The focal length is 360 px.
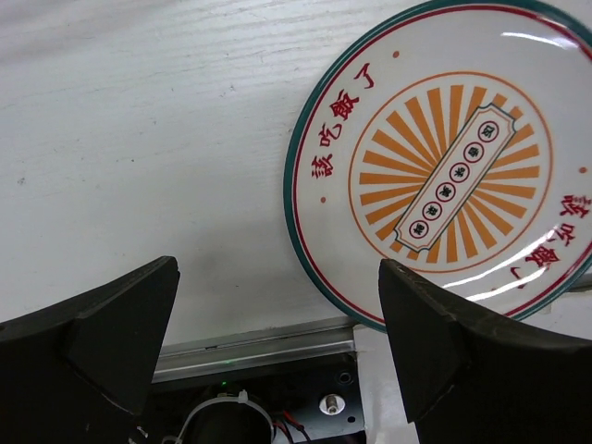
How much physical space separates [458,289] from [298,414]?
0.501ft

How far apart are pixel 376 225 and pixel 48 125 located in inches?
8.17

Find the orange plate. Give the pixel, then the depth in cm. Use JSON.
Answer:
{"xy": [444, 166], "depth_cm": 22.4}

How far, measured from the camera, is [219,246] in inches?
9.37

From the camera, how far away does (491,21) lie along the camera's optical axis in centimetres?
19.9

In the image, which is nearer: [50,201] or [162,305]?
[162,305]

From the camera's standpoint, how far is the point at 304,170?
22.2 cm

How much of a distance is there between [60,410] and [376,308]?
0.682ft

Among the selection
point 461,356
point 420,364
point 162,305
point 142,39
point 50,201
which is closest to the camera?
point 461,356

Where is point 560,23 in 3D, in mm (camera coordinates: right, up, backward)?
(150, 112, -199)

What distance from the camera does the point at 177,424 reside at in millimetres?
278

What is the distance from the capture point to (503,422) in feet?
0.216

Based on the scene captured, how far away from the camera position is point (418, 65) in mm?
205

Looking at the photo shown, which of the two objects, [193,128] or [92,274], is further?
[92,274]

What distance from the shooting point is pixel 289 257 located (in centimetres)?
24.1

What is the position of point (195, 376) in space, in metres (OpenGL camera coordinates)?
(-0.069, -0.113, -0.269)

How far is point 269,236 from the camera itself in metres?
0.236

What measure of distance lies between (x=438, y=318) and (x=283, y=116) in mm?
157
